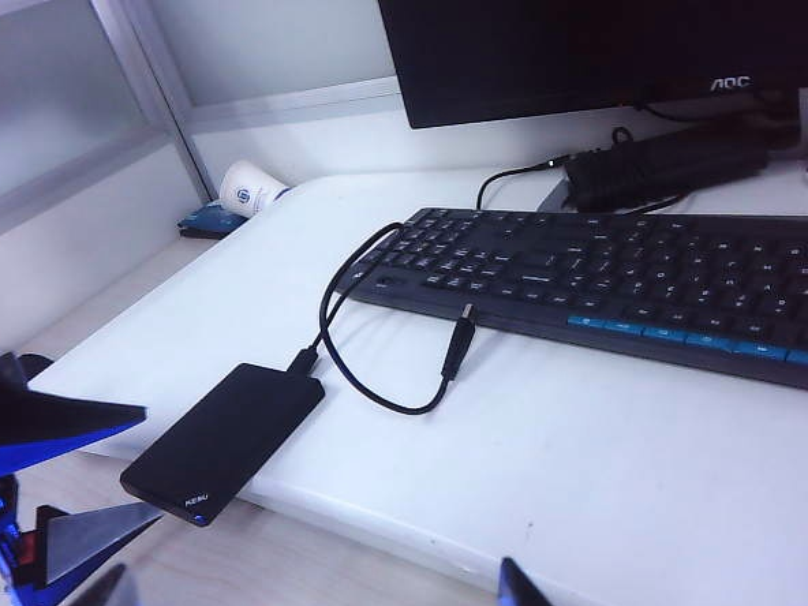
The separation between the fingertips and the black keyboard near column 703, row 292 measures 13.1 inches.
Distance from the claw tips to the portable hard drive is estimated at 11.7 inches.
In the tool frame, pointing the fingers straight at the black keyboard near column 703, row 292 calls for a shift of 7.5 inches right and 3.5 inches down.
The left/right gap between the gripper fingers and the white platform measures 5.1 inches right.
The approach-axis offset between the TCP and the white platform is 6.0 inches.
